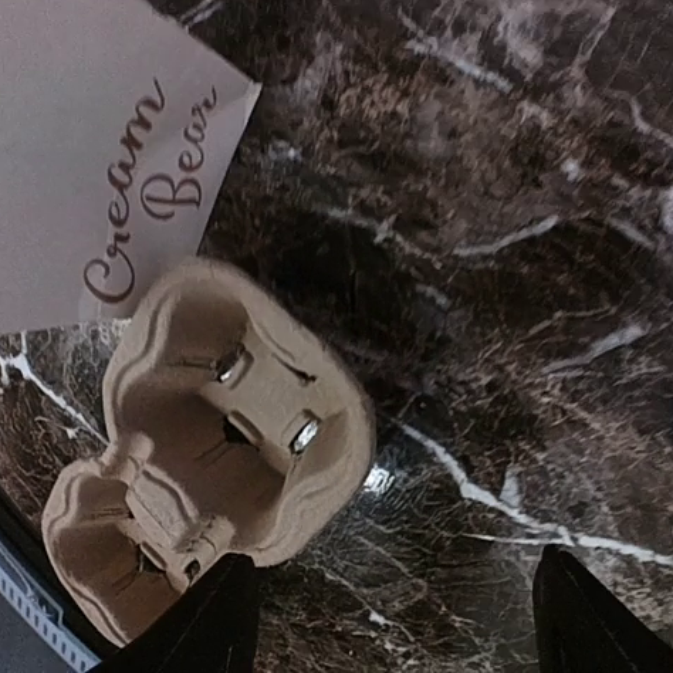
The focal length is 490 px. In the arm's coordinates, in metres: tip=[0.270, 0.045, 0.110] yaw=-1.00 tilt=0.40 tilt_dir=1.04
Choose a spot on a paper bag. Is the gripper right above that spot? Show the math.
Paper bag: pixel (100, 119)
Where the gripper would land: (443, 440)
Error right in the picture ~ -0.099 m
Error up in the picture ~ 0.117 m
Picture right, in the arm's axes = (cos(yaw), sin(yaw)) = (cos(-1.00), sin(-1.00)) = (0.540, -0.841)
Picture up, in the arm's axes = (-sin(yaw), cos(yaw)) = (0.841, 0.540)
Move = error right * picture right + error up * picture up = -0.099 * (0.540, -0.841) + 0.117 * (0.841, 0.540) = (0.045, 0.146) m
Target = tip + move = (0.270, 0.045) + (0.045, 0.146) = (0.315, 0.191) m
Length of the move = sqrt(0.045**2 + 0.146**2) = 0.153 m
Lined up (within 0.02 m)? 0.153 >= 0.02, so no
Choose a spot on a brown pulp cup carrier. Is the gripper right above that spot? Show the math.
Brown pulp cup carrier: pixel (242, 435)
Where the gripper would land: (443, 440)
Error right in the picture ~ -0.089 m
Error up in the picture ~ -0.003 m
Picture right, in the arm's axes = (cos(yaw), sin(yaw)) = (cos(-1.00), sin(-1.00)) = (0.540, -0.841)
Picture up, in the arm's axes = (-sin(yaw), cos(yaw)) = (0.841, 0.540)
Move = error right * picture right + error up * picture up = -0.089 * (0.540, -0.841) + (-0.003) * (0.841, 0.540) = (-0.051, 0.073) m
Target = tip + move = (0.270, 0.045) + (-0.051, 0.073) = (0.219, 0.118) m
Length of the move = sqrt((-0.051)**2 + 0.073**2) = 0.089 m
Lined up (within 0.02 m)? 0.089 >= 0.02, so no
